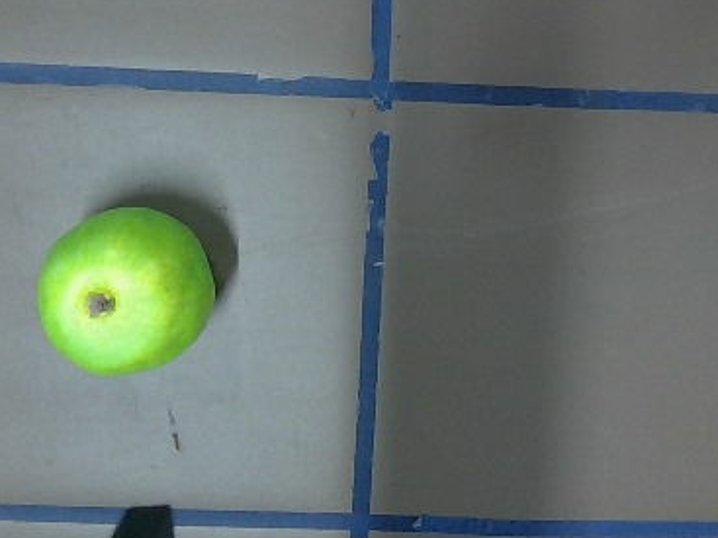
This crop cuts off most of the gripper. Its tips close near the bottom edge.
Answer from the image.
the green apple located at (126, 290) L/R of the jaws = left
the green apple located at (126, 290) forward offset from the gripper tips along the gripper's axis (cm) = 25.1
